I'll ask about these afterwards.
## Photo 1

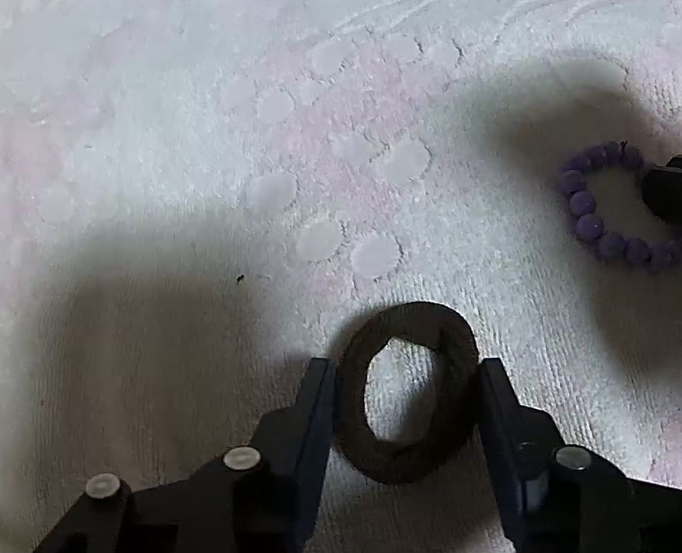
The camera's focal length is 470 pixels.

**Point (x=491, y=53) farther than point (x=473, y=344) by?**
~5.4 cm

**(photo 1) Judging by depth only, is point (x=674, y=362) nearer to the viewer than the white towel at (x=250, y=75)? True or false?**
true

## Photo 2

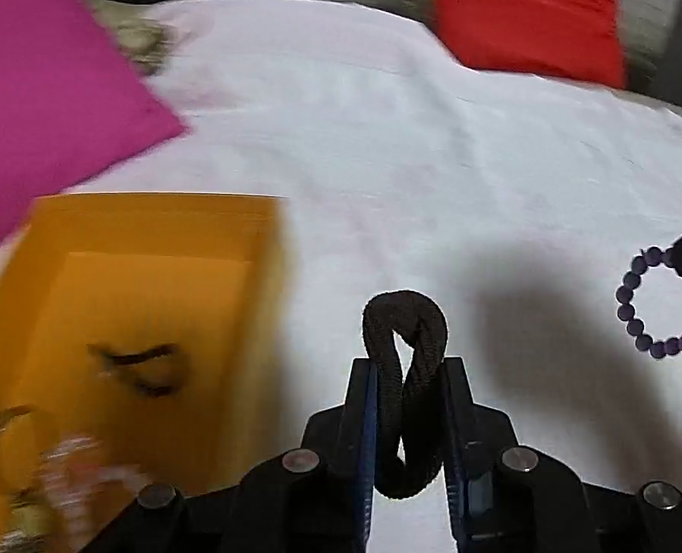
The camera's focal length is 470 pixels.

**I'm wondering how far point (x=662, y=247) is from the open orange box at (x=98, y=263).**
~48.5 cm

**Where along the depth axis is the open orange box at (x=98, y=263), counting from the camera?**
~33.5 cm

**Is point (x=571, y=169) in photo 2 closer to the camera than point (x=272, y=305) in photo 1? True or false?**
false

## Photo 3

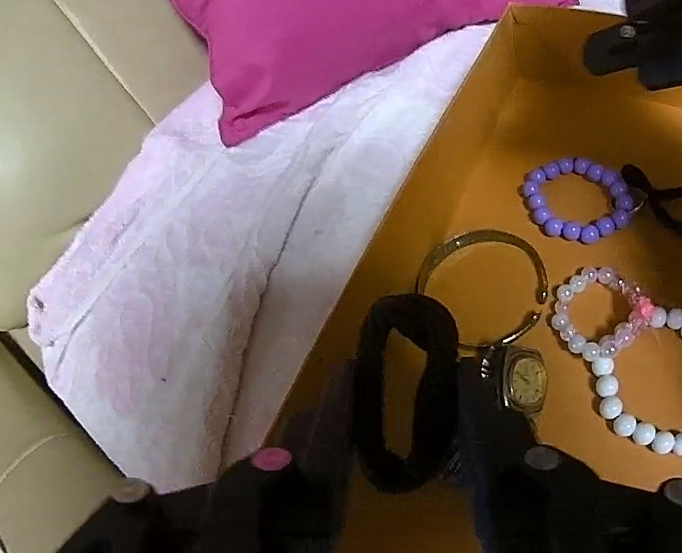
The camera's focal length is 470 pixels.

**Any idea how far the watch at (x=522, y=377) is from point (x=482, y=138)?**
~14.4 cm

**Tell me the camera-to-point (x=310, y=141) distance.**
~30.8 cm

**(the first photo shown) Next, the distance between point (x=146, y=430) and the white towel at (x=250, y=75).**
~15.1 cm

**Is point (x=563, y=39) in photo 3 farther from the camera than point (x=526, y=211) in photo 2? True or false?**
false

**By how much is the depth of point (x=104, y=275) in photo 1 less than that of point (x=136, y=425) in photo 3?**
9.2 cm

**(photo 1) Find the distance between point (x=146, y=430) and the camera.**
~12.8 cm

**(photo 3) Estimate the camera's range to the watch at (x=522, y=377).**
~16.8 cm

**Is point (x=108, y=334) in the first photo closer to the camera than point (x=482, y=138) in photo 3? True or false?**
true

